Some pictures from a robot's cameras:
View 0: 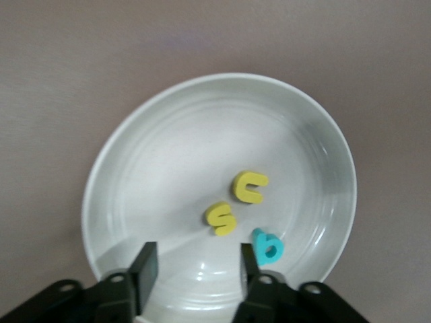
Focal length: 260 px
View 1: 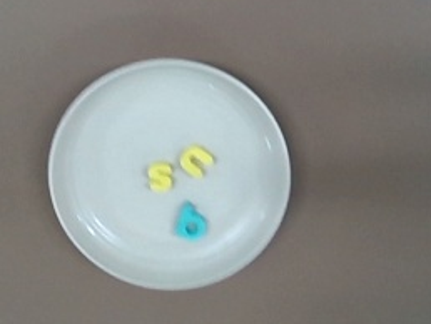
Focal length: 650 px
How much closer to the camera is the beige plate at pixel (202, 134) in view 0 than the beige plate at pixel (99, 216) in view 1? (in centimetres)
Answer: 37.4
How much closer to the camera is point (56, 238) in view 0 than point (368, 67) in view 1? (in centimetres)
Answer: 34.4
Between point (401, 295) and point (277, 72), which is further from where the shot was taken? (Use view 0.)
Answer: point (401, 295)
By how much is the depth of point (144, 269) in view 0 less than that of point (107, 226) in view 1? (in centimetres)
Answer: 42.9
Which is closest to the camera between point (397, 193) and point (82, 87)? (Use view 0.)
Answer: point (82, 87)
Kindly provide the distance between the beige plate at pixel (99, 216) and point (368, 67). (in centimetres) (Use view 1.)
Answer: 25.9
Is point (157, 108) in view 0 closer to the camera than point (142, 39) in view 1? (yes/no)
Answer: Yes.
